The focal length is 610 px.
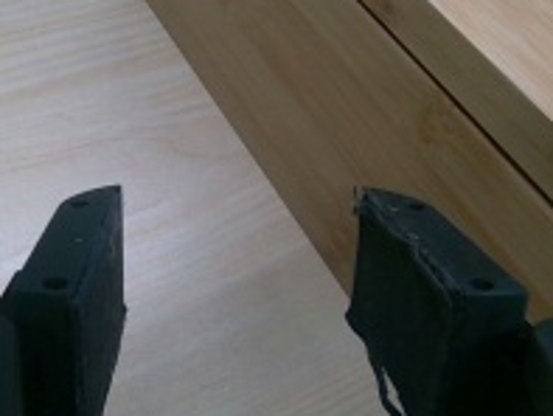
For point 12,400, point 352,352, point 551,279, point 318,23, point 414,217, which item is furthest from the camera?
point 352,352

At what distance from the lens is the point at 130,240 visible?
17.3 centimetres

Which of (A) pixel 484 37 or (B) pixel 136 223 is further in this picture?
(B) pixel 136 223

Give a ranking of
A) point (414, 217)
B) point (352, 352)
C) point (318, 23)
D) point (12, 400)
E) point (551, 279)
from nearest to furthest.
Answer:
point (12, 400)
point (414, 217)
point (551, 279)
point (318, 23)
point (352, 352)

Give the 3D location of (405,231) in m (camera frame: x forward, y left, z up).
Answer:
(0.090, -0.018, -0.003)

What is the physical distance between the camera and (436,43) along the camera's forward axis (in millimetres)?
117

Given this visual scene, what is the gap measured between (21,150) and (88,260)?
4.66 inches

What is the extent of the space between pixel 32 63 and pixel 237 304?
11.1cm

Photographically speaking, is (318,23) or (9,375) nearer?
(9,375)

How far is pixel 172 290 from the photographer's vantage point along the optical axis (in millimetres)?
167

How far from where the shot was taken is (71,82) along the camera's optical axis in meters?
0.200

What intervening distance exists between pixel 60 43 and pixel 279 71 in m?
0.091

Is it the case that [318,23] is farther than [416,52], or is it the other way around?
[318,23]

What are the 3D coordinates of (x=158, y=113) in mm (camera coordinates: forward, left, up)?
(200, 40, 31)

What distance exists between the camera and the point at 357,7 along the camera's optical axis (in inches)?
5.18

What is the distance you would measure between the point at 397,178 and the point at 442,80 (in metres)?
0.028

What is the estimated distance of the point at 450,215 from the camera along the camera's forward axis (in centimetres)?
13.1

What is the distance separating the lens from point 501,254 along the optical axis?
12.2 centimetres

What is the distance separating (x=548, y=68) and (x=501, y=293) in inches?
2.03

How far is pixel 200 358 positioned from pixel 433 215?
0.086 meters

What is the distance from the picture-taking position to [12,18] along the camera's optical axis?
212 millimetres

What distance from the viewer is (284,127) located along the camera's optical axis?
17.5cm

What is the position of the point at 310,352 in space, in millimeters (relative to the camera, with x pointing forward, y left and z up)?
(166, -8, -39)
